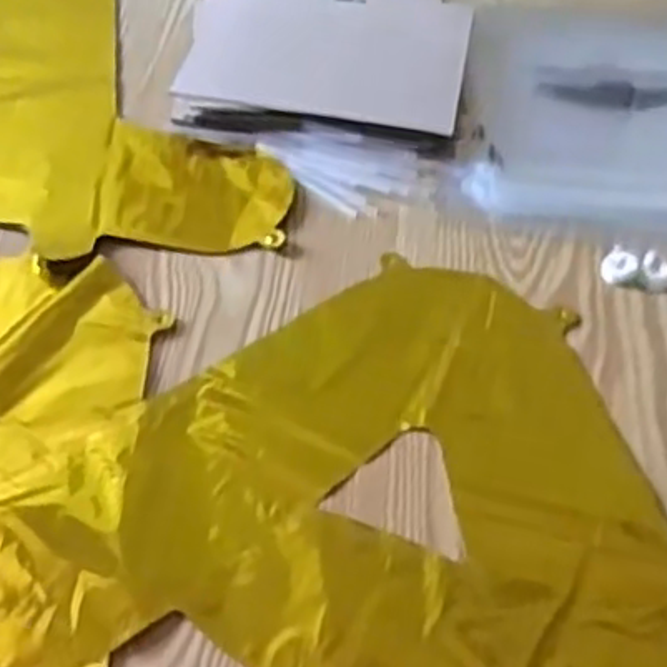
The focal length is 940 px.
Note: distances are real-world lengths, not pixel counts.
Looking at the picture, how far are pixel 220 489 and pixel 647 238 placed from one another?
337mm

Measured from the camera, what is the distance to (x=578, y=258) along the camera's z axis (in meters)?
0.631

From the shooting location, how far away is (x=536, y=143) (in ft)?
2.295

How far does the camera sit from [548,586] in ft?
1.558

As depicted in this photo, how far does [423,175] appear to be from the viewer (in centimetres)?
67.2

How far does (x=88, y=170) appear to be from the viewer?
64.9 cm

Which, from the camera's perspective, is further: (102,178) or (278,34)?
(278,34)

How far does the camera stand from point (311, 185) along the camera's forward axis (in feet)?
2.139

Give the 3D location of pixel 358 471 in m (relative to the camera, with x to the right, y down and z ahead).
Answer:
(0.011, 0.072, 0.510)

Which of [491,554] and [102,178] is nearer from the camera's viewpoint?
[491,554]

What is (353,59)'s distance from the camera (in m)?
0.728

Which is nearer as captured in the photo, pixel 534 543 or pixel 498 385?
pixel 534 543

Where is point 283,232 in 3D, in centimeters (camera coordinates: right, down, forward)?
(-3.4, -6.7, 62.2)

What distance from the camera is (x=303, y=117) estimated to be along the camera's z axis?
0.703m

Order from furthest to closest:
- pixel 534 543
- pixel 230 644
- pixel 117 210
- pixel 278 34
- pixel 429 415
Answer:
1. pixel 278 34
2. pixel 117 210
3. pixel 429 415
4. pixel 534 543
5. pixel 230 644

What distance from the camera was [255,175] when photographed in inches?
25.80

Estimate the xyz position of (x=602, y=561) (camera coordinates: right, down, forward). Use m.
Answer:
(0.126, 0.109, 0.485)

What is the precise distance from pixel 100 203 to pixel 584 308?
317 millimetres

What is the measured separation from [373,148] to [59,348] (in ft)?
0.905

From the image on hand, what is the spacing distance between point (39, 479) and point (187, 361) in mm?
113

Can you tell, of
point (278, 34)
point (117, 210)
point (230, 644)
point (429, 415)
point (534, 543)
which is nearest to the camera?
point (230, 644)

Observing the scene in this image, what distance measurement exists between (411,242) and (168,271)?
0.160 metres

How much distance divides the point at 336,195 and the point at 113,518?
0.281 metres
